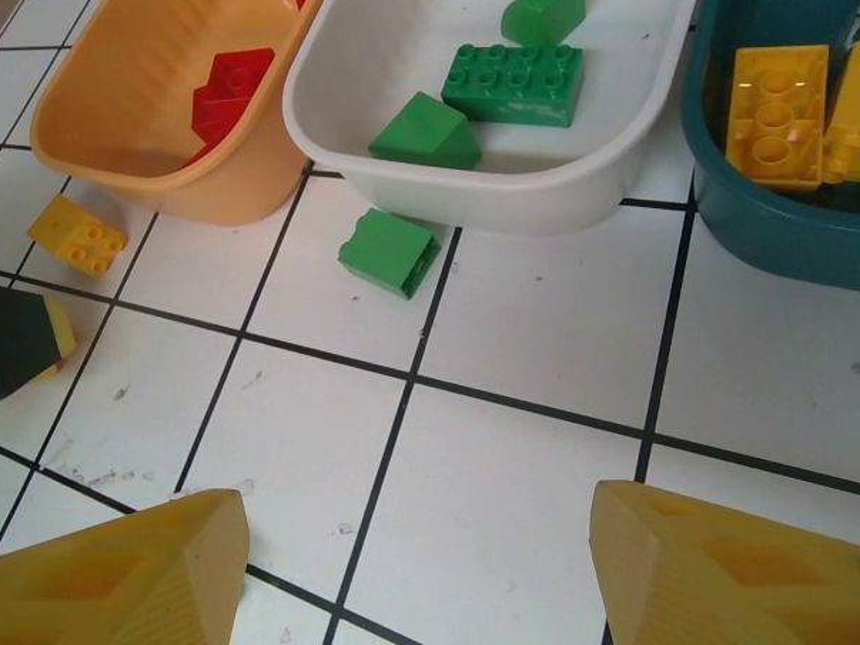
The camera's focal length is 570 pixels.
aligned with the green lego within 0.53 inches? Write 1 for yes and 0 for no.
0
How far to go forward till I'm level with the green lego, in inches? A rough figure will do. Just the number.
7
